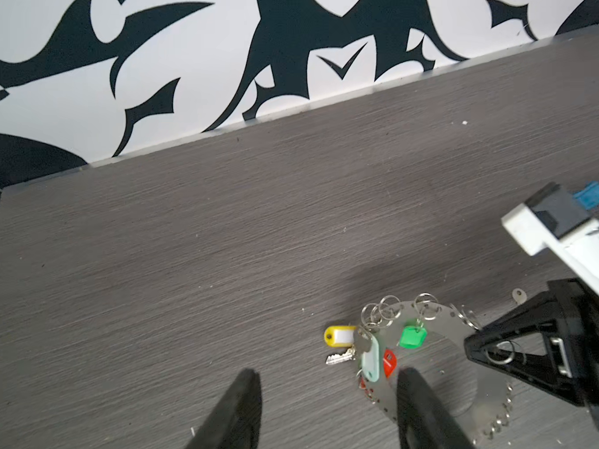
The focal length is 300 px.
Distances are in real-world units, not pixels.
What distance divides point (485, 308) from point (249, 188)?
0.347m

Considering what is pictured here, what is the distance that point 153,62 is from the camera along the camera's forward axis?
41.9 cm

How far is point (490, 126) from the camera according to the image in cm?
44.7

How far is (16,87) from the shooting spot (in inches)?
16.04

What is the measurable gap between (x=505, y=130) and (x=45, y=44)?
24.90 inches

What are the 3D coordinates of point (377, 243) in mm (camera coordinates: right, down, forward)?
(107, 23, 391)

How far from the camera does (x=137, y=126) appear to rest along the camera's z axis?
495mm

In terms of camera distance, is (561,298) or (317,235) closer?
(561,298)

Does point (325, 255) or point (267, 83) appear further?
point (267, 83)

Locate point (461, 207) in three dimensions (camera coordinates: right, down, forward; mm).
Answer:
(228, -22, 396)

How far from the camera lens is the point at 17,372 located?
38.1cm

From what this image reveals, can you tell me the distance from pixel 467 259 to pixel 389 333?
0.163 metres

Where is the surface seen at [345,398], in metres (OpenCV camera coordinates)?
(0.052, 0.176, 0.325)

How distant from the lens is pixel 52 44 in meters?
0.376

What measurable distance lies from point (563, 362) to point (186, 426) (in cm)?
35.5

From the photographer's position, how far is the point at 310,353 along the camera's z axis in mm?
348

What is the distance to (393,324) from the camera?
0.283 m

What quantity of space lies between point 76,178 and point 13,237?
10.7 cm

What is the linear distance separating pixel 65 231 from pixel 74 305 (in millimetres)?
108

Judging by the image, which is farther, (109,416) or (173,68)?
(173,68)

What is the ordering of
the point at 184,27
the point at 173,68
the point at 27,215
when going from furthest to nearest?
the point at 27,215 > the point at 173,68 > the point at 184,27

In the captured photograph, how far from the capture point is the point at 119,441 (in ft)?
1.109

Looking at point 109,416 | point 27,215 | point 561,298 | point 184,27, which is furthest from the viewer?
point 27,215
